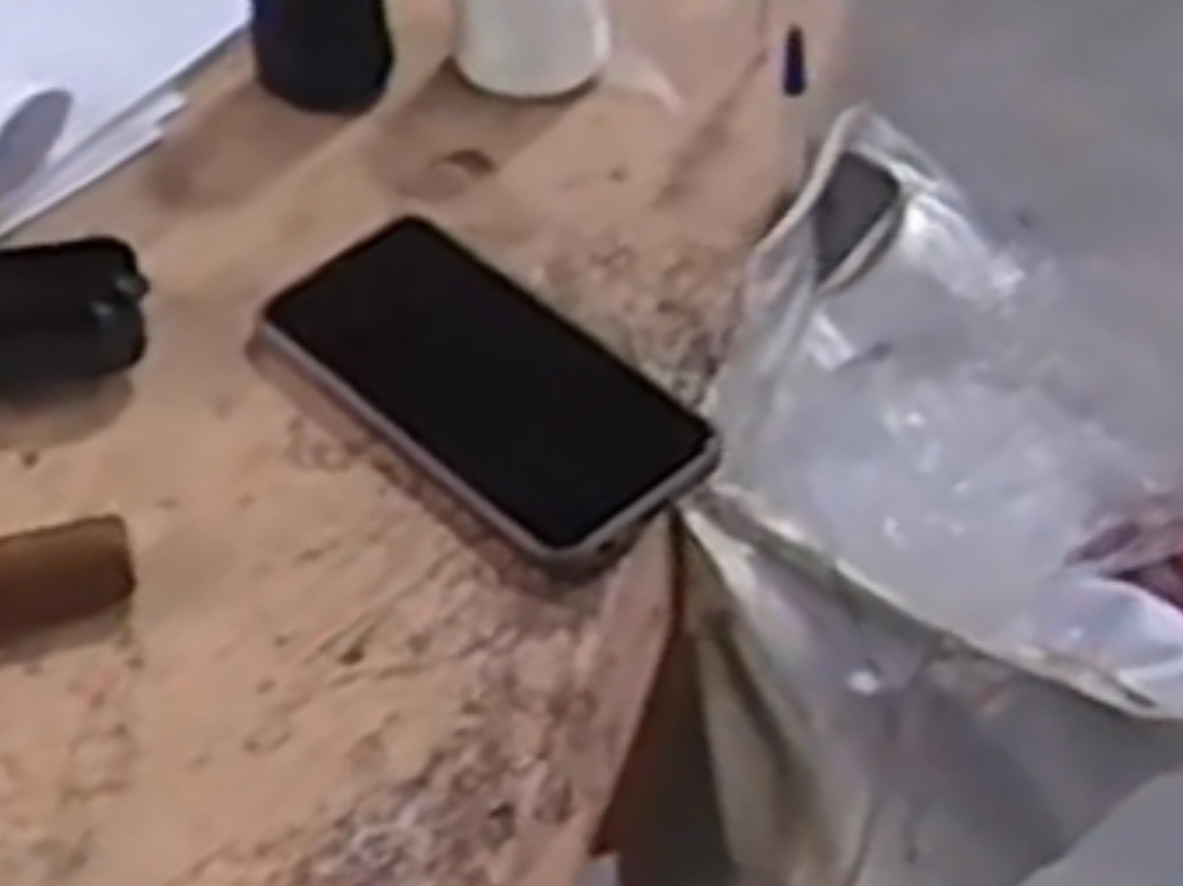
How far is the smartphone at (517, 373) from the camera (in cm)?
72.7
